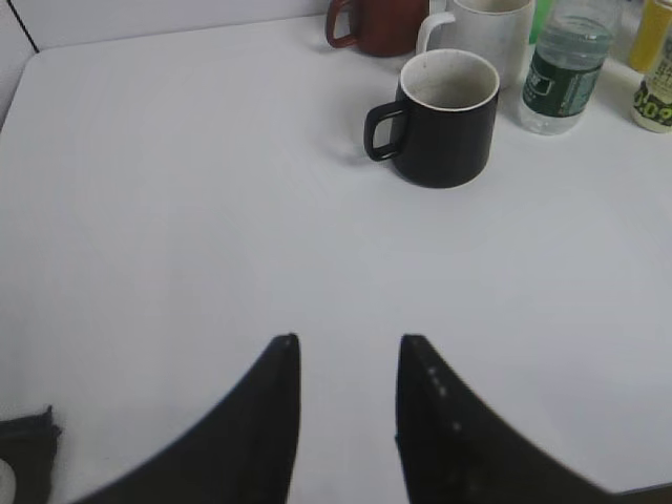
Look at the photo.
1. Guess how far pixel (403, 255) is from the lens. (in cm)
About 40.8 cm from the camera.
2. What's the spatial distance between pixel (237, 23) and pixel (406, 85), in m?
~0.310 m
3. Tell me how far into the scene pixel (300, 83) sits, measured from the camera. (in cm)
It's about 56.0 cm away.
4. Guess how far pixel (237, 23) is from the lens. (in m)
It's roughly 0.642 m from the lens.
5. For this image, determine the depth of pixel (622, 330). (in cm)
36.0 cm or so.
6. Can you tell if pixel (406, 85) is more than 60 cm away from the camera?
No
